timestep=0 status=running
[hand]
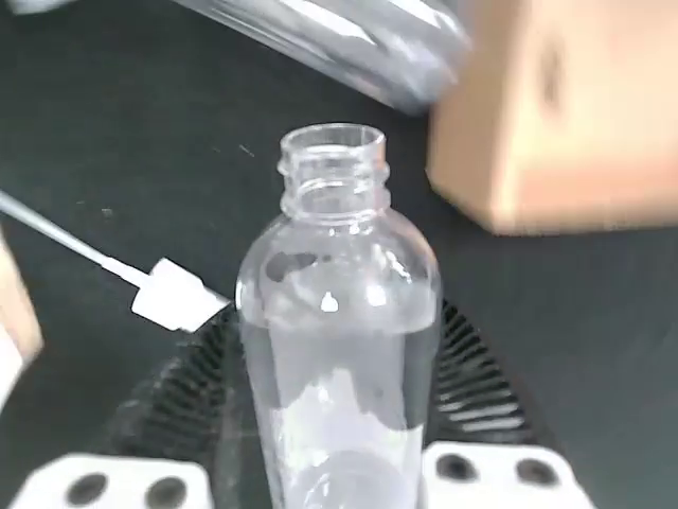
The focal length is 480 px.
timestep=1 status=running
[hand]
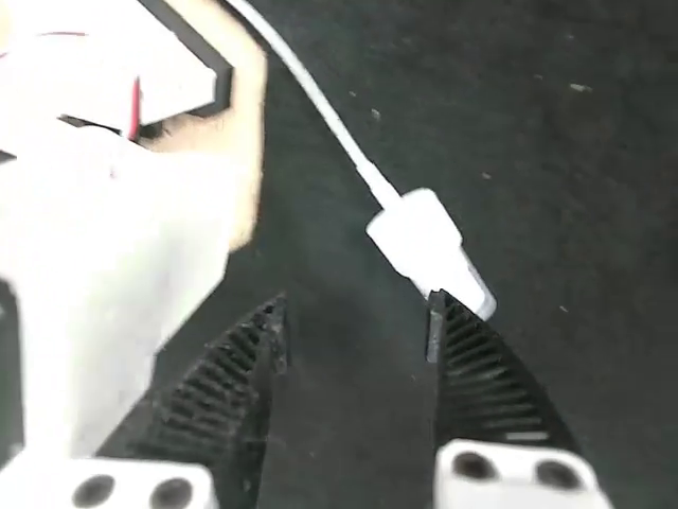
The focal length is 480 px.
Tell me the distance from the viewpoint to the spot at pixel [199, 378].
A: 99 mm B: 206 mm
A
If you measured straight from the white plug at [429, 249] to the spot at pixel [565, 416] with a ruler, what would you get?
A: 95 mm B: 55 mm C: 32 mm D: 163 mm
A
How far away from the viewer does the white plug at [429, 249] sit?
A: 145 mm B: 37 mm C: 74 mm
A
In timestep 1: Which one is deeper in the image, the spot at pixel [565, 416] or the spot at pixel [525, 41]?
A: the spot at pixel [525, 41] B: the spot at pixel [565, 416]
B
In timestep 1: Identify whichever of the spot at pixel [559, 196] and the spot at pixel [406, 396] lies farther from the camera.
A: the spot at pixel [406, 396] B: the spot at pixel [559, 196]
A
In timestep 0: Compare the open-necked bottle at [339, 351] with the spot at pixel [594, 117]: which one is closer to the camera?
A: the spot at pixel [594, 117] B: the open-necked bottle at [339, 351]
B
